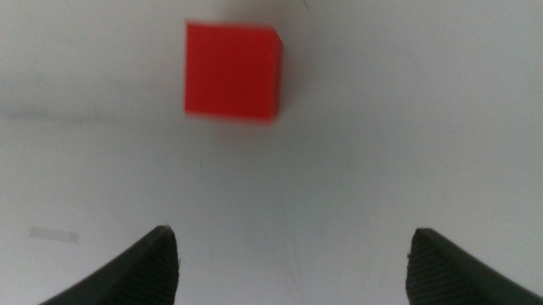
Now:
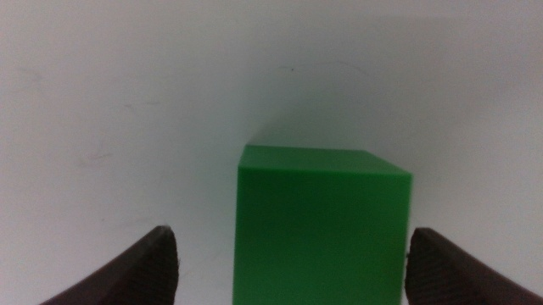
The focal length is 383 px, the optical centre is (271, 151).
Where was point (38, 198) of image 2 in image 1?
out of view
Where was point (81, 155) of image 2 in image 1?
out of view
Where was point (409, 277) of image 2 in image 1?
on the gripper
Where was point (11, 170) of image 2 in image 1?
out of view
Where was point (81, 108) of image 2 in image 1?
out of view
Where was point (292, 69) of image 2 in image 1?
out of view
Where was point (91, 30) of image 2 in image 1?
out of view
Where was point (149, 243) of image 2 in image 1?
on the gripper
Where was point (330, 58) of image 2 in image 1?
out of view
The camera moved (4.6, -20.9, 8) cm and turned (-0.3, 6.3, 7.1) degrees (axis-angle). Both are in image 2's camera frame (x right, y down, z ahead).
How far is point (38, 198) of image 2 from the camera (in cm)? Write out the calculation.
Match in image 1: out of view, so can't triangulate
Depth ≈ 16.9 cm
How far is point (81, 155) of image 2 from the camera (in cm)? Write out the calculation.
Match in image 1: out of view, so can't triangulate
Depth ≈ 16.7 cm
